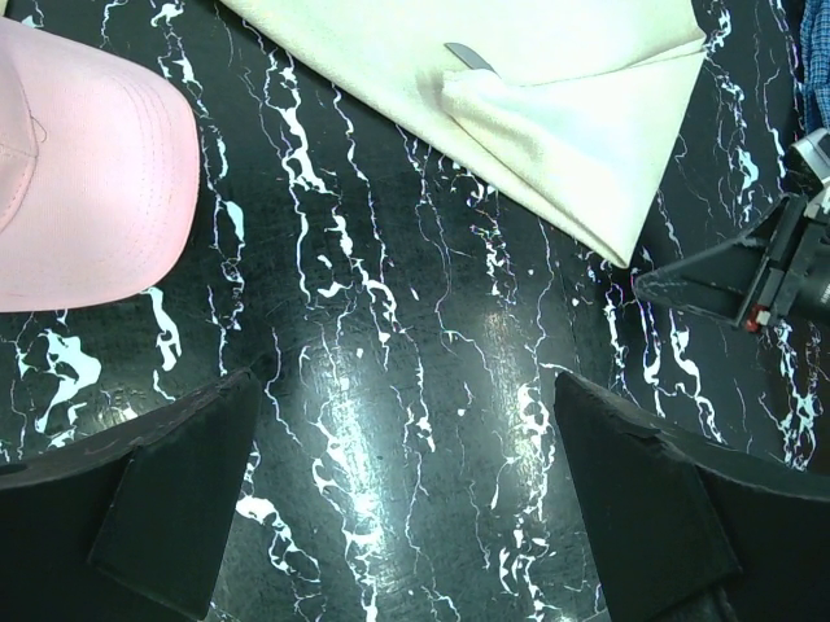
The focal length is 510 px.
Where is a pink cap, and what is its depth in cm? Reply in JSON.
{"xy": [99, 141], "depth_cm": 26.3}
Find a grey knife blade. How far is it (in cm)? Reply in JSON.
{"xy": [474, 61], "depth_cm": 39.9}
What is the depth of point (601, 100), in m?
0.44
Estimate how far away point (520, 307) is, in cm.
40.4
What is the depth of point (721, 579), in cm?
7.2
